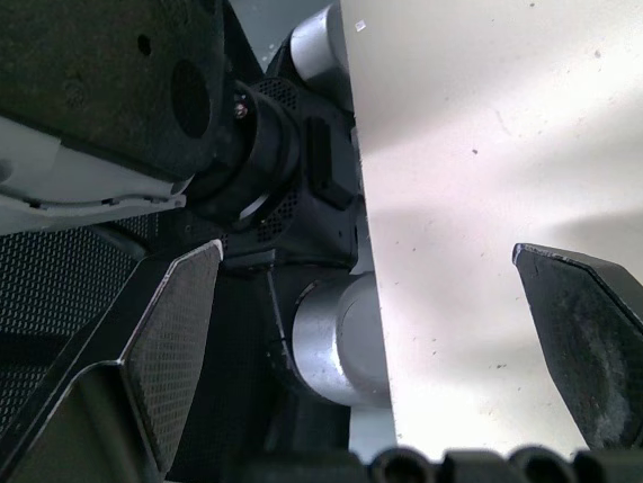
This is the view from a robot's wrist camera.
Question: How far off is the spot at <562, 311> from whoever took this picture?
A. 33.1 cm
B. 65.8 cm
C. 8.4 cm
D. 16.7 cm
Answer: C.

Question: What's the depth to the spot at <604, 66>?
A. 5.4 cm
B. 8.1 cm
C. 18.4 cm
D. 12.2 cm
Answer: D.

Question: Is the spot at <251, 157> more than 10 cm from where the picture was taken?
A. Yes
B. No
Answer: A.

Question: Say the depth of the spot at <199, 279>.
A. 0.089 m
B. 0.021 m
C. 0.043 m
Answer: A.

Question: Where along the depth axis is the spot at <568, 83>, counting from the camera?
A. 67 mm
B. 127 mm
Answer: B.

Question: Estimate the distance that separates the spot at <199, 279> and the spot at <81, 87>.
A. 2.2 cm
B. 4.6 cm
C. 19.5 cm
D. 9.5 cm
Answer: B.

